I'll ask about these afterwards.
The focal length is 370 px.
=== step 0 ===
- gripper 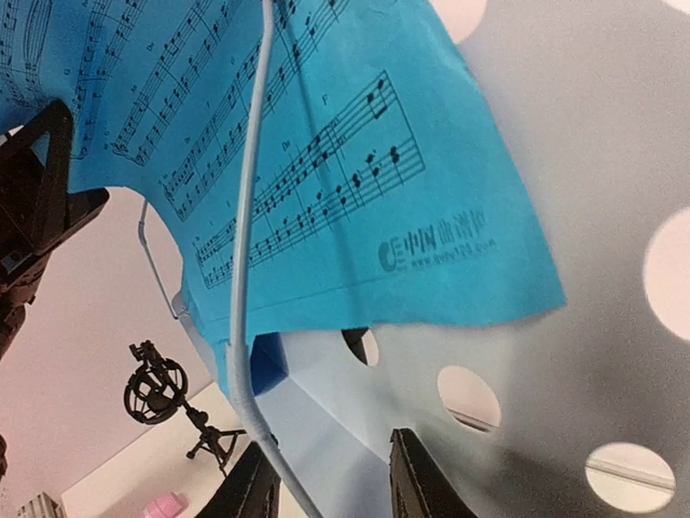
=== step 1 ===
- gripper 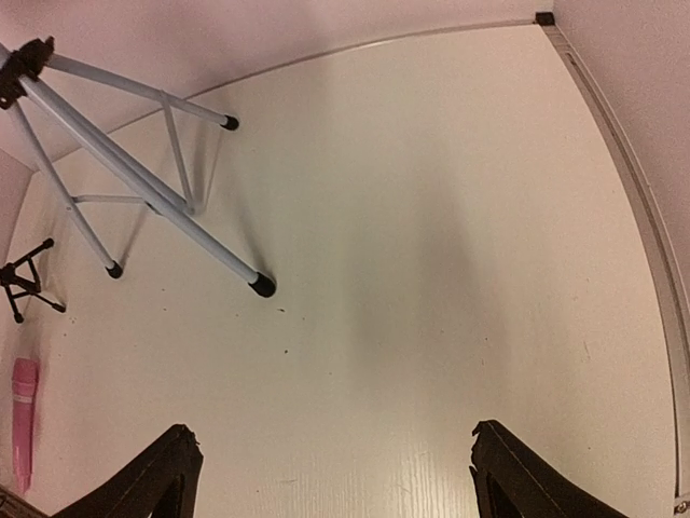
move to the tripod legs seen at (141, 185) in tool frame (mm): left: 160, up: 21, forward: 216
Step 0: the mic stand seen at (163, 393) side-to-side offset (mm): left: 223
